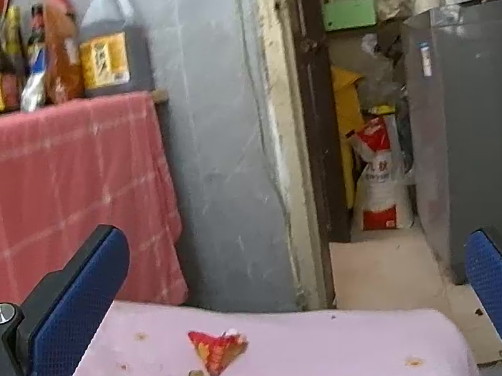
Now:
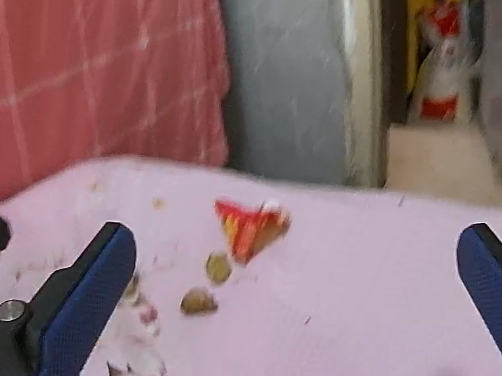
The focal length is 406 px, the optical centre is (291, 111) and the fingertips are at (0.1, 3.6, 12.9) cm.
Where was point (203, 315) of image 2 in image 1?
out of view
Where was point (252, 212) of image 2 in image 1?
[217, 338]
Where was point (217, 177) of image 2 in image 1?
[183, 313]
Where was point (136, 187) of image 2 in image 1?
[120, 325]
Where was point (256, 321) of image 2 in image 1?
out of view
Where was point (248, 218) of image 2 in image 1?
[214, 343]
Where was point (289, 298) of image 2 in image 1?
out of view
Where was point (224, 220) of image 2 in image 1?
[196, 346]
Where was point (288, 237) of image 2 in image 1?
[247, 354]
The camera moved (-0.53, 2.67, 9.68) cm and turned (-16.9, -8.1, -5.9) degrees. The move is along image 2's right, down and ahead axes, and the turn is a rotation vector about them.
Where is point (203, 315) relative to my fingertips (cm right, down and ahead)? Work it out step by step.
In image 1: out of view, so can't triangulate
Depth ~ 21.2 cm
Right of the camera ~ -5.2 cm
Down from the camera ~ 12.0 cm
Offset = (right, down, depth) - fingertips = (-5.2, 12.0, 21.2) - (0.1, 3.6, 12.9) = (-5.3, 8.4, 8.3) cm
Between the fingers? no
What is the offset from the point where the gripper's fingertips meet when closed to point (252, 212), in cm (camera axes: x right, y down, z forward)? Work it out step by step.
In image 1: (217, 338)
Lens distortion: too large to triangulate
Depth ~ 26.5 cm
Right of the camera ~ -2.6 cm
Down from the camera ~ 6.8 cm
Offset = (right, down, depth) - fingertips = (-2.6, 6.8, 26.5) - (0.1, 3.6, 12.9) = (-2.7, 3.2, 13.6) cm
Between the fingers? no
